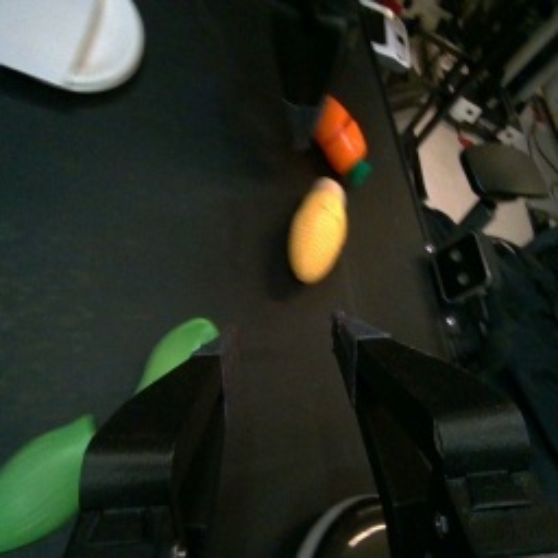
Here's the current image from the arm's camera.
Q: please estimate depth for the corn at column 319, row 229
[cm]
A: 25.0 cm
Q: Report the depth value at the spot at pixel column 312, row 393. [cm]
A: 25.0 cm
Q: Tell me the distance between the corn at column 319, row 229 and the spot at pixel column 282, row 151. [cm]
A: 9.2 cm
